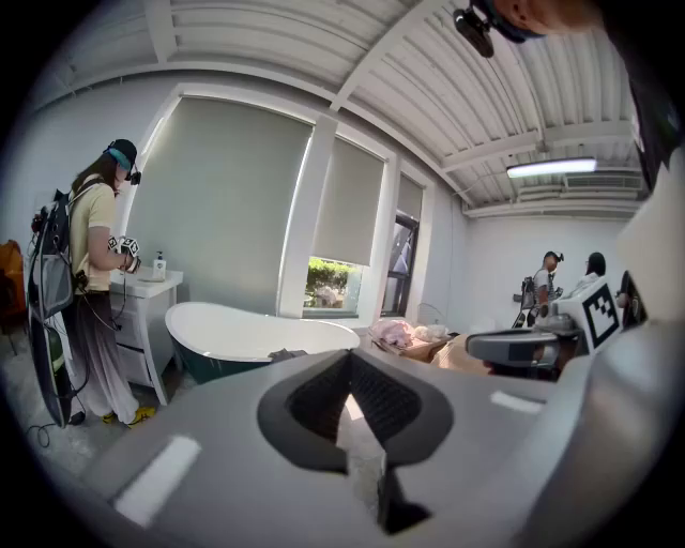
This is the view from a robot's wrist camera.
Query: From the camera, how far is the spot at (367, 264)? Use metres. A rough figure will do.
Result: Approx. 1.85 metres.
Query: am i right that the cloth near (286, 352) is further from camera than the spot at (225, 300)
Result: No.
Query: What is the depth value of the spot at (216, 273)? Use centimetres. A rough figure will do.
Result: Approx. 112 centimetres.
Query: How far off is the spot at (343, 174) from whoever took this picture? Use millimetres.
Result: Approx. 1569 millimetres.
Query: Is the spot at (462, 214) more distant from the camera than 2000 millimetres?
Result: Yes.
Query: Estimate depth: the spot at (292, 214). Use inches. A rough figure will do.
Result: Approx. 51 inches.
